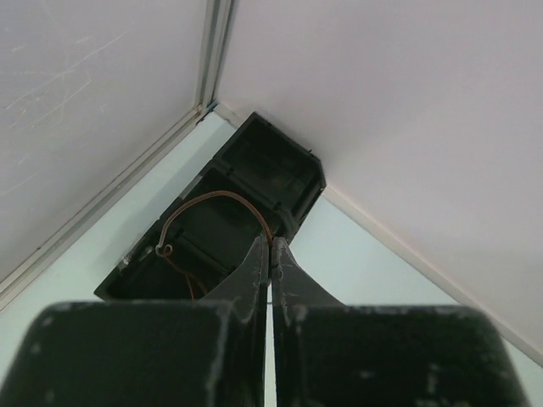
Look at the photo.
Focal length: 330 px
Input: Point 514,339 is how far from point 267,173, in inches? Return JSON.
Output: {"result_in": 23.1}
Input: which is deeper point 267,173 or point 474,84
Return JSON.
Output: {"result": "point 267,173"}
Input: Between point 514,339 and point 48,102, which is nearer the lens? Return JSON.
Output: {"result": "point 48,102"}
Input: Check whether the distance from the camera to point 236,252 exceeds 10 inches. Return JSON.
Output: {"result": true}
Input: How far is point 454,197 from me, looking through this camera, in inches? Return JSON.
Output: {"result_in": 19.1}
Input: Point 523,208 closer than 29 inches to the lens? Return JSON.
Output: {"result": true}
